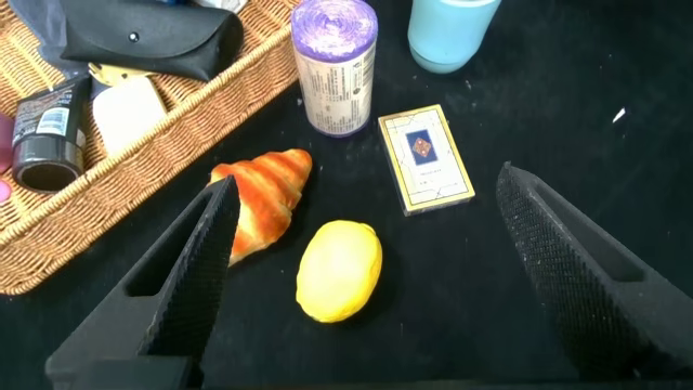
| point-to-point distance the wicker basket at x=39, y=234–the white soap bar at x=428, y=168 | 0.32 m |
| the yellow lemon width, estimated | 0.06 m |
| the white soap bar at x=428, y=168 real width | 0.06 m |
